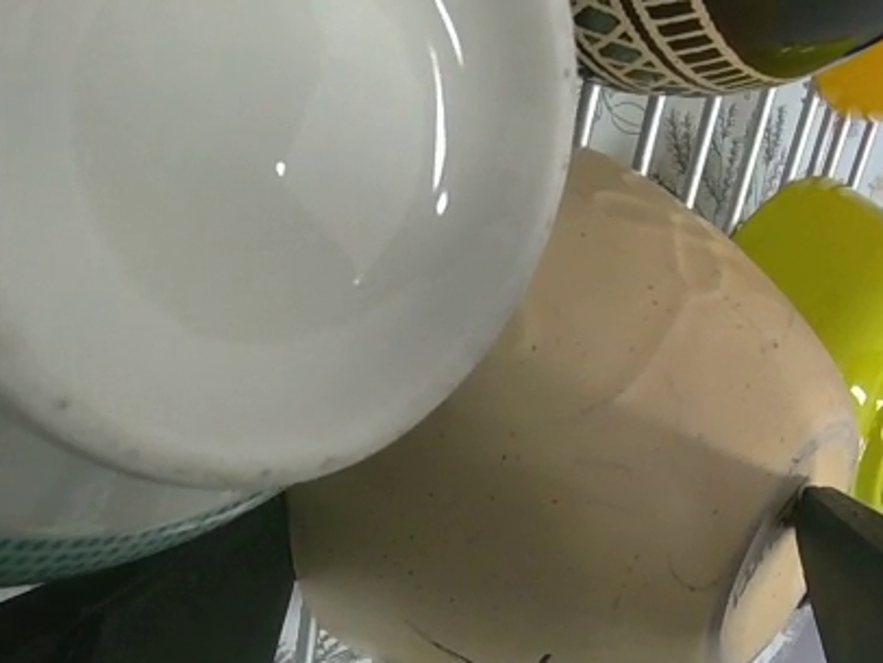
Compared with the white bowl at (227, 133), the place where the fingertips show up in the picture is lower.
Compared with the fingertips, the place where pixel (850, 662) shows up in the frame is lower.
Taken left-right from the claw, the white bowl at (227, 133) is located 2 cm to the left.
